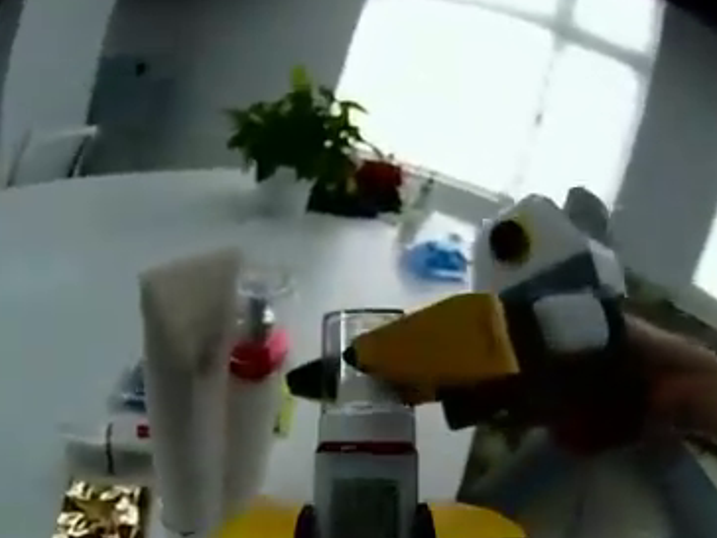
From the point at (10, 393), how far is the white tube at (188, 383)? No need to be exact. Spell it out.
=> twenty-six centimetres
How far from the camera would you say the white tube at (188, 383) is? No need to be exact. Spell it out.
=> fifteen centimetres
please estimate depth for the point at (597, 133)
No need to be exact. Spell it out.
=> one hundred ninety-seven centimetres
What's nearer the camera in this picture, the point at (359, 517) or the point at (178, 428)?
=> the point at (359, 517)
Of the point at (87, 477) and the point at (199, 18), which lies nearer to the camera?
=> the point at (87, 477)
